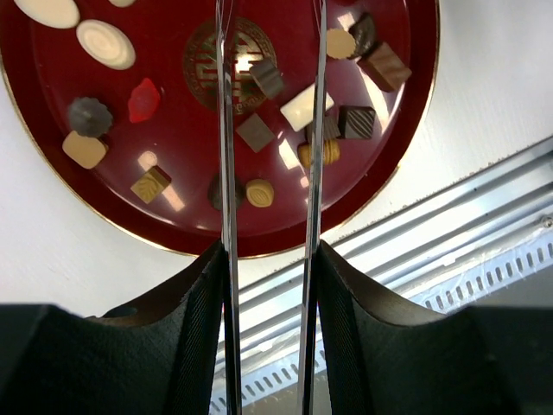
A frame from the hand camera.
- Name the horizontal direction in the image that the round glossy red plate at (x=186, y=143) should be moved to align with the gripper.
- right
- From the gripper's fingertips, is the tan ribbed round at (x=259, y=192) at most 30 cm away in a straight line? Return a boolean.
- true
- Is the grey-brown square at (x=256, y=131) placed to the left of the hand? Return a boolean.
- true
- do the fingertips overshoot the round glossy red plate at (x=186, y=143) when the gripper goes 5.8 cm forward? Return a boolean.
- false
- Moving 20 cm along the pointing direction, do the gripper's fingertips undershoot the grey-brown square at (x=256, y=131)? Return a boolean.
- false
